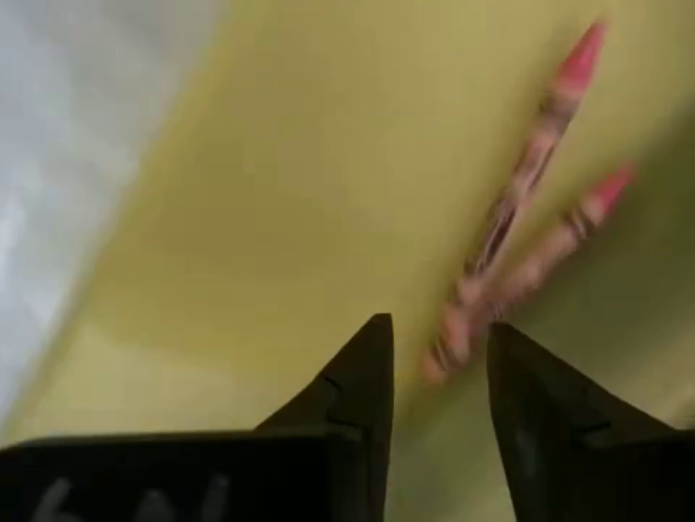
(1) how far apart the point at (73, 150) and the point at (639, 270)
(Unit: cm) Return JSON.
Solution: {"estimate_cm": 14.0}
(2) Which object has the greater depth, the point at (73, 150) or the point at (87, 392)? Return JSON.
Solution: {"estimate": "point at (87, 392)"}
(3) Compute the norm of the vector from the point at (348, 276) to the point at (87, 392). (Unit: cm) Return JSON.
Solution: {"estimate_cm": 7.4}
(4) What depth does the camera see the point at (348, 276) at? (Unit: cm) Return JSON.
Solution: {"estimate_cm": 12.2}
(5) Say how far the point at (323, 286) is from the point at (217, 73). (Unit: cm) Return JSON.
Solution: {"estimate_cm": 5.5}
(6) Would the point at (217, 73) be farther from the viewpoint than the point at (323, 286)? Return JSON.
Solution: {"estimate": false}
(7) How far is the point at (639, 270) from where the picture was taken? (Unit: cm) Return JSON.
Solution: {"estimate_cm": 12.5}
